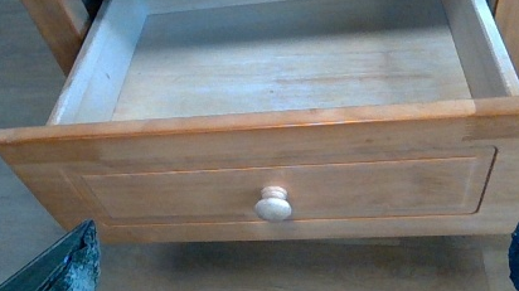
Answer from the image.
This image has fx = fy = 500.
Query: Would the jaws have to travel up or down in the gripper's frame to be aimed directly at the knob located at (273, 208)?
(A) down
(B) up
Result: A
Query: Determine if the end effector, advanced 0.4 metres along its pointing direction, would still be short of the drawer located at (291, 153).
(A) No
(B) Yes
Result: A
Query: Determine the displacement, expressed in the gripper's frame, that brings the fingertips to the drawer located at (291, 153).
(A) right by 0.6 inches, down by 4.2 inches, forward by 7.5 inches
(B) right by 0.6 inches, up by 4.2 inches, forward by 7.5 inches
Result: A
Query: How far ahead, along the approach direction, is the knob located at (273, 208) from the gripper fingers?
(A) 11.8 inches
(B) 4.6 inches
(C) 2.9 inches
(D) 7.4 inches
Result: D
